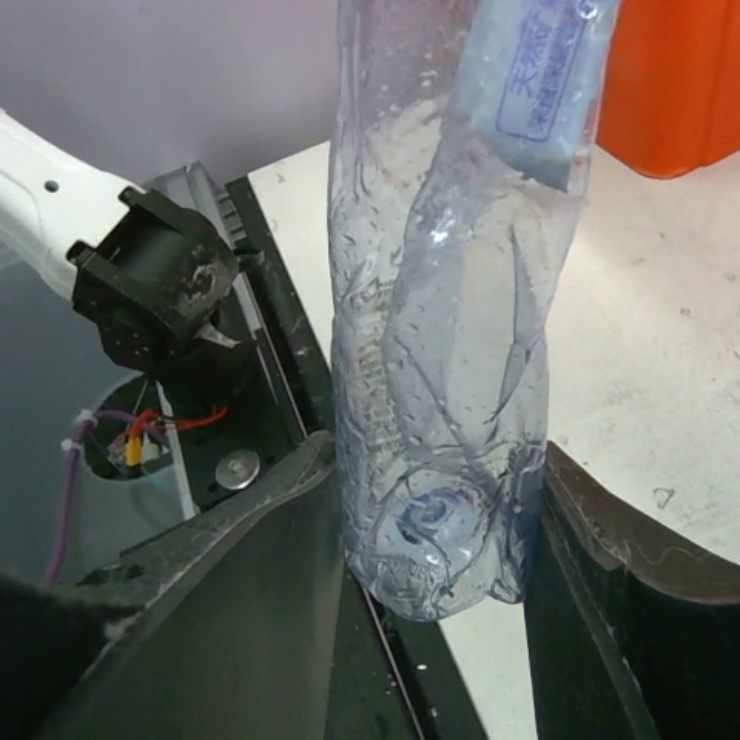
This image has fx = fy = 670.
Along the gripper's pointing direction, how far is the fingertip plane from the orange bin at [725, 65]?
about 0.385 m
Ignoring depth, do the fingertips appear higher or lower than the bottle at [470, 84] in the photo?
lower
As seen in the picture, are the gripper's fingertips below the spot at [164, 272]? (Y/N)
Y
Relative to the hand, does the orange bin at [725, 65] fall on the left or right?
right
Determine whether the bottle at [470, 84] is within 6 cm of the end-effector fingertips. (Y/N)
N
